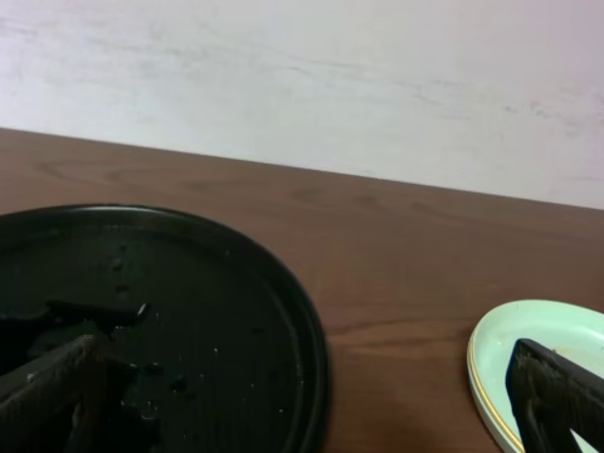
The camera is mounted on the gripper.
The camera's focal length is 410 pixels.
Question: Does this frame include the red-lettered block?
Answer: no

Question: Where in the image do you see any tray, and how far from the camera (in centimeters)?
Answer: (x=152, y=315), 31.8 cm

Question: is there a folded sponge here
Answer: no

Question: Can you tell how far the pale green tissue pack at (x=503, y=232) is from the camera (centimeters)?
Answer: no pale green tissue pack visible

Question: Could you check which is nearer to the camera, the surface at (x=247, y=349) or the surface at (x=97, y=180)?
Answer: the surface at (x=247, y=349)

